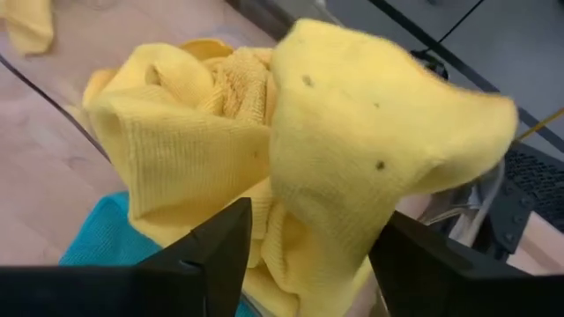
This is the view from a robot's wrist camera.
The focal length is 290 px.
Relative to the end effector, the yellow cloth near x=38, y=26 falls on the left.
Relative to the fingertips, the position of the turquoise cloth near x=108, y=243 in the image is lower.
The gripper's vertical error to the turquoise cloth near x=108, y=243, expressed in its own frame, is 7.2cm down.
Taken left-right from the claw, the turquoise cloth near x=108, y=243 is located 13.7cm left.
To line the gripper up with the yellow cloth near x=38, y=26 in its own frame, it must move 7.6cm up.
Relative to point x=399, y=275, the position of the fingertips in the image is higher.
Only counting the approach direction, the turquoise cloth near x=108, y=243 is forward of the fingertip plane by 7.4cm.
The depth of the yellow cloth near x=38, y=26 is 22.8cm.
